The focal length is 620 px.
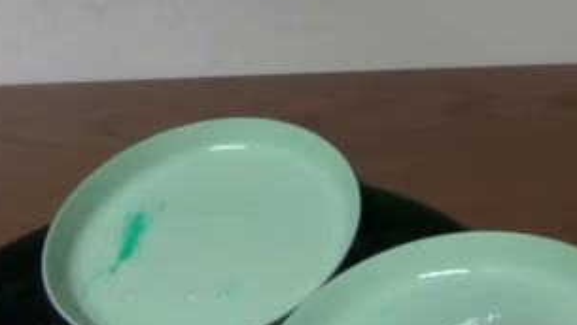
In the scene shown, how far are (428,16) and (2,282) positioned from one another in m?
0.407

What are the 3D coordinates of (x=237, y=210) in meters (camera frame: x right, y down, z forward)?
(-0.031, 0.030, 0.397)

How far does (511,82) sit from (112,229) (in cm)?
36.4

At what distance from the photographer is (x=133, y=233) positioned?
394 mm

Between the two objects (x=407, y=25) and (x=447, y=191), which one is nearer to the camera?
(x=447, y=191)

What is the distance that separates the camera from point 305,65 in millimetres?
624

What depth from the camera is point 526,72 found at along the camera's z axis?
1.834 ft

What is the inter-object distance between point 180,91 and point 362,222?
0.322m

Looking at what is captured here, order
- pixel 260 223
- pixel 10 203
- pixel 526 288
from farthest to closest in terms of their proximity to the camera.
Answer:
pixel 10 203 → pixel 260 223 → pixel 526 288

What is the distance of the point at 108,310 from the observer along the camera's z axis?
13.85 inches

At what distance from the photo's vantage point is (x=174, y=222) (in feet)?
1.304

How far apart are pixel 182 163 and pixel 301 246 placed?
4.56 inches

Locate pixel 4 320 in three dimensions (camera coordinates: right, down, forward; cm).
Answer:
(-15.8, 8.9, 37.2)

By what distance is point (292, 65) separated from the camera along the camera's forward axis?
62.7 cm

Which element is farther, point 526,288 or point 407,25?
point 407,25

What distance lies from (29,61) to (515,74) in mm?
508

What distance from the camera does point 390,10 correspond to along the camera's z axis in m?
0.573

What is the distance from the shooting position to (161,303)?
35.0cm

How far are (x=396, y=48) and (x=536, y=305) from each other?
35.5 cm

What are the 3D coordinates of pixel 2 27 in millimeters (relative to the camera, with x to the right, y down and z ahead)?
(-293, -141, 680)

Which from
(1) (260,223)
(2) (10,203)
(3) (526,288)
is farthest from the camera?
(2) (10,203)

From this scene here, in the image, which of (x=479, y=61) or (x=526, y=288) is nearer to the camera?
(x=526, y=288)

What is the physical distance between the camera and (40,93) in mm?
683
